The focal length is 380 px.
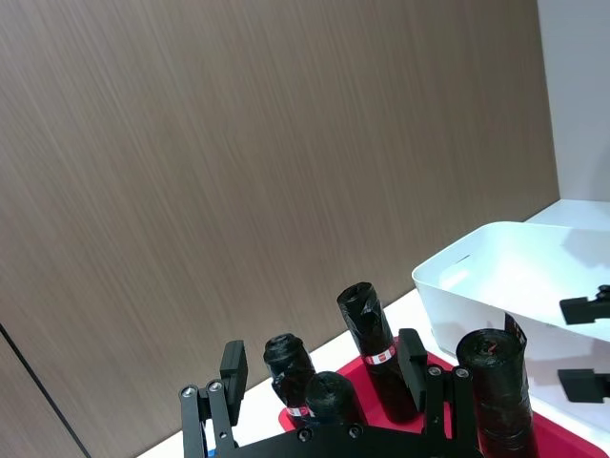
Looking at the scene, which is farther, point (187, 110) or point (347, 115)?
point (347, 115)

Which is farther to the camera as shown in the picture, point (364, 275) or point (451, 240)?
point (451, 240)

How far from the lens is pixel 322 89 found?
0.564 meters

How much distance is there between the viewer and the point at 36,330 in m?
0.444

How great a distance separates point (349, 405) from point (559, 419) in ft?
0.843

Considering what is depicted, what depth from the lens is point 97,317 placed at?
18.56 inches

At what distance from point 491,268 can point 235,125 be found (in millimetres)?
440

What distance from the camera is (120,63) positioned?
1.469 feet

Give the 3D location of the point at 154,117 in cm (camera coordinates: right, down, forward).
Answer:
(-19.2, -13.4, 47.2)

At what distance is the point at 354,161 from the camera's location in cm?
60.4

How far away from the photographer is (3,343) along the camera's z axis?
431 millimetres

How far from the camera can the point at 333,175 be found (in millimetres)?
591

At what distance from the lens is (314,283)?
60.1cm

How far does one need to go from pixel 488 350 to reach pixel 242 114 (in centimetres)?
41.2

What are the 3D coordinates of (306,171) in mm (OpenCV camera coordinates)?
(0, -80, 570)

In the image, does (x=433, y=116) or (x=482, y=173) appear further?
(x=482, y=173)

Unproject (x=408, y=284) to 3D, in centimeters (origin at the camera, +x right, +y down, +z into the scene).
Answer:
(18.6, 11.1, 68.7)

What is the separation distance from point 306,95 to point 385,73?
0.489 feet

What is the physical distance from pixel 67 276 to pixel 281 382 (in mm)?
298

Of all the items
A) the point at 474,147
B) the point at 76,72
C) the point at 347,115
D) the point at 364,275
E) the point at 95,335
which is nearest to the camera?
the point at 76,72

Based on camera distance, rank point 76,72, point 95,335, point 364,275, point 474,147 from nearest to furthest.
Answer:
point 76,72
point 95,335
point 364,275
point 474,147

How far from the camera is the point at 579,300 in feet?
0.907

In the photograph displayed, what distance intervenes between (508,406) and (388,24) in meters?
0.561
